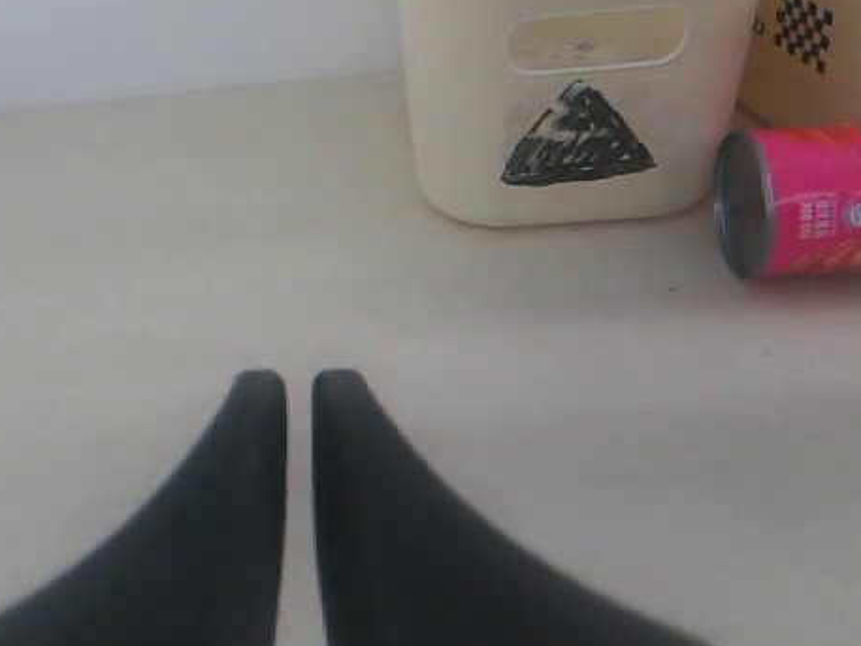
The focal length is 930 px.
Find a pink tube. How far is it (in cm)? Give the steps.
Location: (816, 202)
Edge pixels: (809, 129), (818, 274)
Apparent size = sqrt((818 - 809)**2 + (274 - 129)**2) = 145 px
Actual size ~ 6.0 cm
Depth = focal length * actual size / apparent size = 930 * 6.0 / 145 = 38.5 cm
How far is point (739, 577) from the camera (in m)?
0.300
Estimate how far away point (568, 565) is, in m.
0.310
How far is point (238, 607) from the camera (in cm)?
6.5
